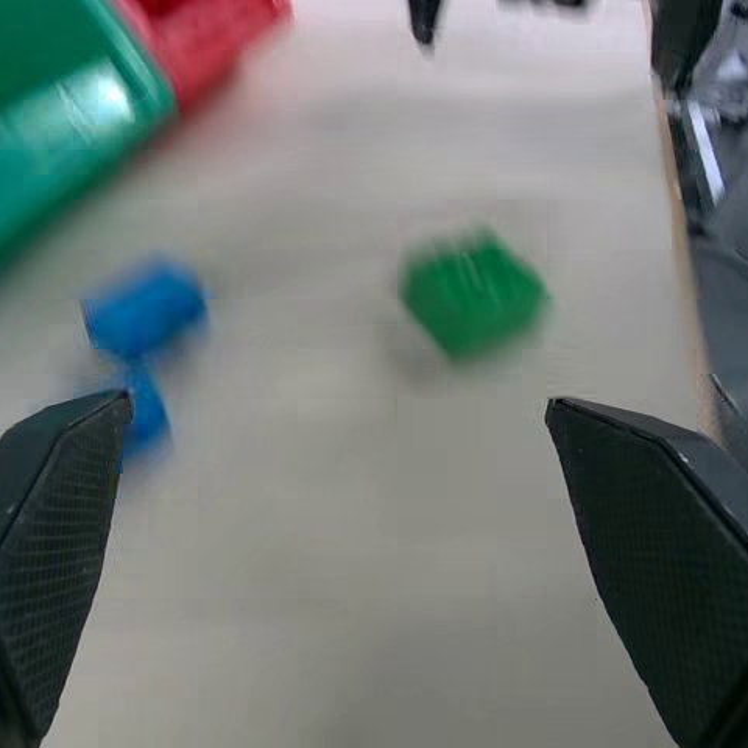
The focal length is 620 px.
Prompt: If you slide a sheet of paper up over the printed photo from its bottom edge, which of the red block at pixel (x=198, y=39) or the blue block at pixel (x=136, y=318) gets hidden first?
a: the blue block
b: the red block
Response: a: the blue block

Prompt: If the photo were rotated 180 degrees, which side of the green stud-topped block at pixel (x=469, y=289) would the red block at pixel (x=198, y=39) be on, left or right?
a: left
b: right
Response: b: right

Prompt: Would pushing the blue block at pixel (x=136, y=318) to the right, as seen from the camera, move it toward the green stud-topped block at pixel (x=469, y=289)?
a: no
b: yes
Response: b: yes

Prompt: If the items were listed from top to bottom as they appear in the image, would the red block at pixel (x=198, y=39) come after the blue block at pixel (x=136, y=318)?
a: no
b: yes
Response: a: no

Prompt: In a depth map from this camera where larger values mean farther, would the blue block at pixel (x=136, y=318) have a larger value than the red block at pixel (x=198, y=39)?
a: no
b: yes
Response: a: no

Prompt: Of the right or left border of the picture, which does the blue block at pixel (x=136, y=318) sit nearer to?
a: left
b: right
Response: a: left

